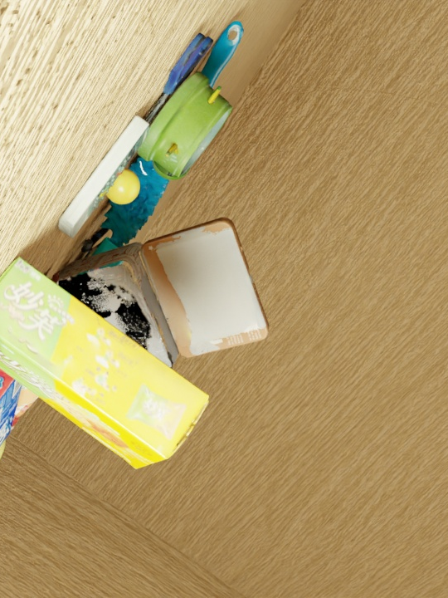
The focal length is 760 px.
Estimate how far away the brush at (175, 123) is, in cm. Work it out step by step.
Edge pixels: (231, 22), (127, 243)
Physical span across the line of sight: about 32.1 cm
Apparent span = sqrt((231 - 127)^2 + (243 - 22)^2) = 244 px
Depth = focal length * physical span / apparent span = 760 * 32.1 / 244 = 100.0 cm
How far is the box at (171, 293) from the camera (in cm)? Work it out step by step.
Edge pixels: (52, 279), (235, 227)
Physical span across the line of sight: about 25.8 cm
Apparent span = sqrt((235 - 52)^2 + (279 - 227)^2) = 190 px
Depth = focal length * physical span / apparent span = 760 * 25.8 / 190 = 103.2 cm
